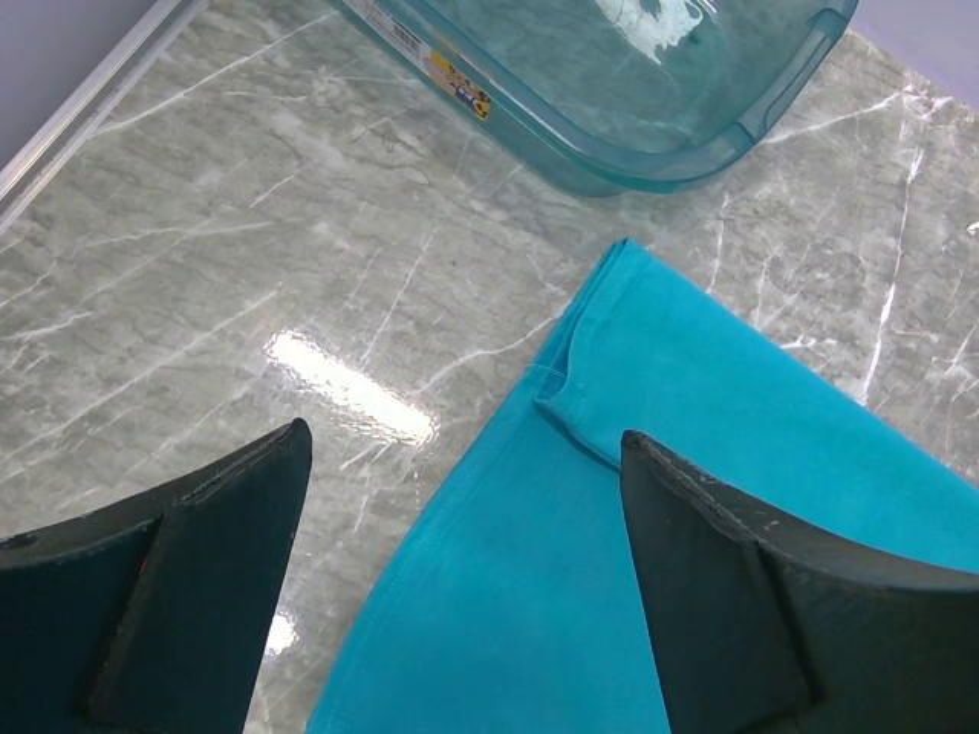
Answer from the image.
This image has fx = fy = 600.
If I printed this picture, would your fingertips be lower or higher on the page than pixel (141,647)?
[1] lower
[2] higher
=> 2
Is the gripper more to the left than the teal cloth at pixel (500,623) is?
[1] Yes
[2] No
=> 1
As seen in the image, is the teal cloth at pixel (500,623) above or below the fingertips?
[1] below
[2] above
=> 1
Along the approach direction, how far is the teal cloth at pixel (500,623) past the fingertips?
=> 16 mm
